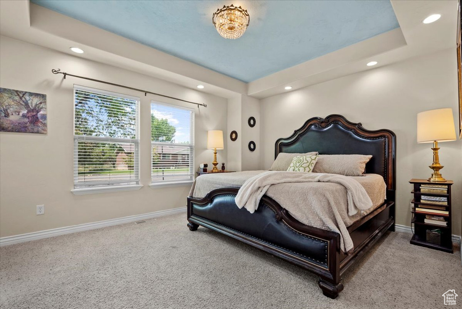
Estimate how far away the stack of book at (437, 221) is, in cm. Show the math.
Opposite edges: (424, 219), (447, 222)
Real span ≈ 26.3 cm
Span in the image = √((447 − 424)² + (222 − 219)²) = 23 px
Focal length ≈ 210 px
Depth = focal length × real span ÷ span in the image = 210 × 26.3 ÷ 23 = 240.1 cm
